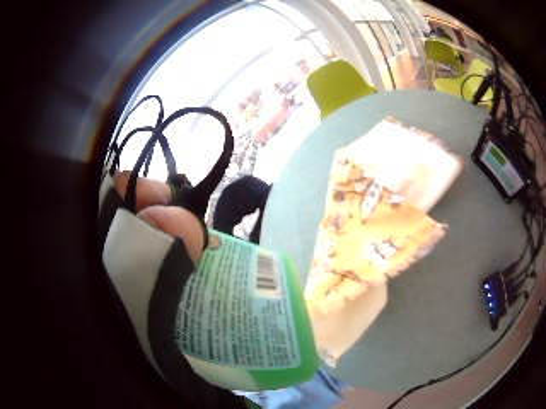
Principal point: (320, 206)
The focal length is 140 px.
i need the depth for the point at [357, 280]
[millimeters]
Approximately 137 mm
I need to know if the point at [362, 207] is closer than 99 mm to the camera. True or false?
False
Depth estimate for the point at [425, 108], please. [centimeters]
Approximately 25.1 cm
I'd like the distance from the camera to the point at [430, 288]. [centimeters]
Approximately 15.4 cm
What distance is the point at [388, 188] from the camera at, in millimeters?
Approximately 203 mm
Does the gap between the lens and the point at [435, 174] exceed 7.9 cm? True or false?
True
